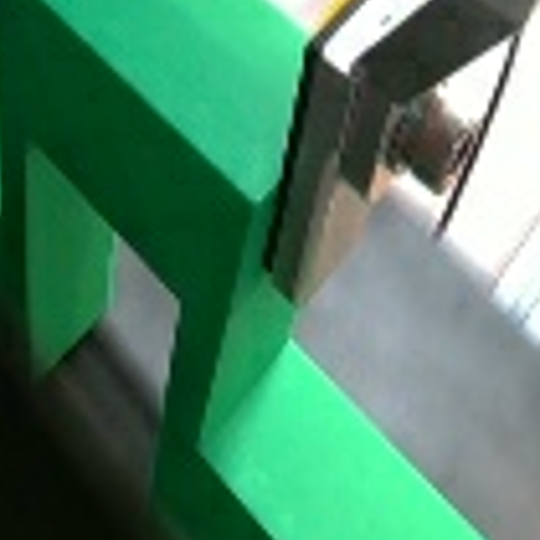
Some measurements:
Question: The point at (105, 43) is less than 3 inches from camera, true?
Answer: No.

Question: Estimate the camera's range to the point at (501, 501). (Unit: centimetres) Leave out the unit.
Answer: 40.6

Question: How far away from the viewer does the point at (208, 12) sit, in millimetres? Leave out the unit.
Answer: 139

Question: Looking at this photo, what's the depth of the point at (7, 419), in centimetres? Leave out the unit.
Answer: 13.4

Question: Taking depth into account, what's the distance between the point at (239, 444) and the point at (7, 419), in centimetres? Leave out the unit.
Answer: 4.7

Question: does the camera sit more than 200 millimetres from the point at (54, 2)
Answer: No.

